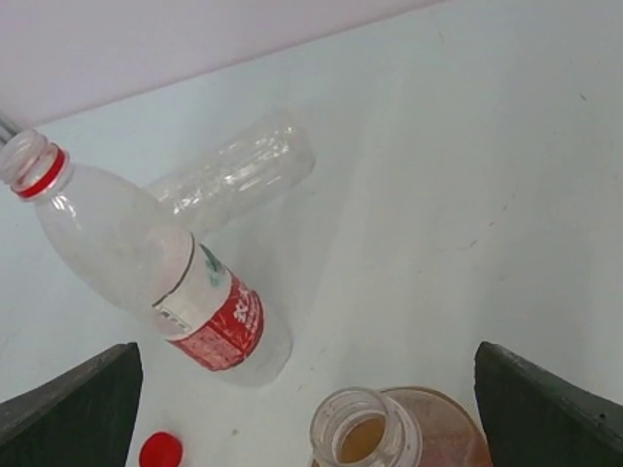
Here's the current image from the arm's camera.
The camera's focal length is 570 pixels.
Query: The red cap at (163, 450) or the labelled bottle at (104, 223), which is larger in reality?
[a] the red cap
[b] the labelled bottle
Result: b
Query: To head to the red cap at (163, 450), should the labelled bottle move down or up in the image?
[a] up
[b] down
Result: b
Query: With the gripper camera fixed, should the labelled bottle be shifted right or left to centre it horizontally?
[a] right
[b] left
Result: a
